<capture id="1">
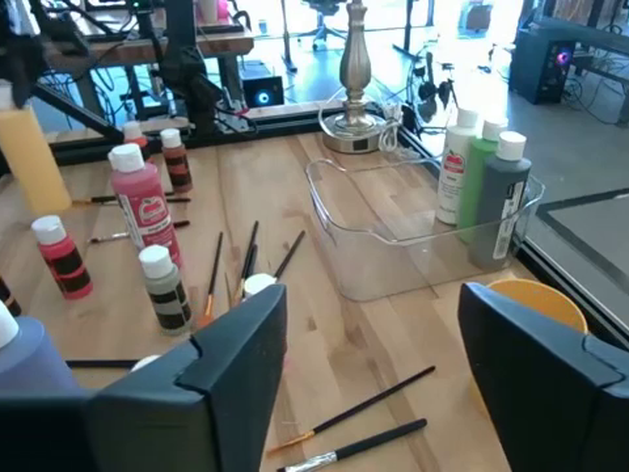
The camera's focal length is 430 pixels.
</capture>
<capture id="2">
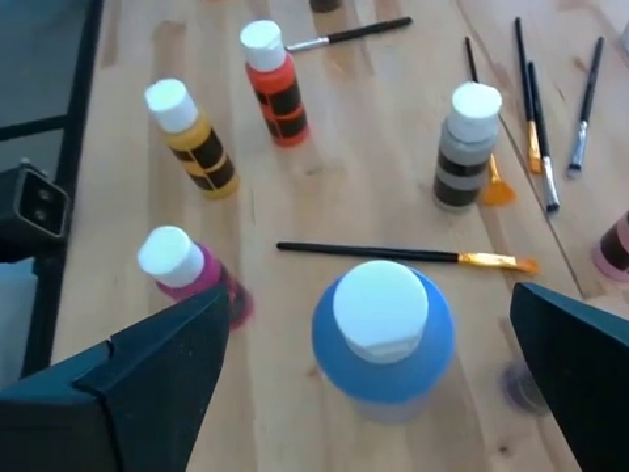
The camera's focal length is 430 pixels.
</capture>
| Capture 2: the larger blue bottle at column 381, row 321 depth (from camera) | 117 mm |
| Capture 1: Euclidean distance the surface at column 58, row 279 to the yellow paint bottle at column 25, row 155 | 182 mm |
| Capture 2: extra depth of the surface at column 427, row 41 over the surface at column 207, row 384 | 296 mm |
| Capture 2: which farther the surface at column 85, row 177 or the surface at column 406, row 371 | the surface at column 85, row 177 |
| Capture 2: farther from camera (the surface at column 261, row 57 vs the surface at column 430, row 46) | the surface at column 430, row 46 |
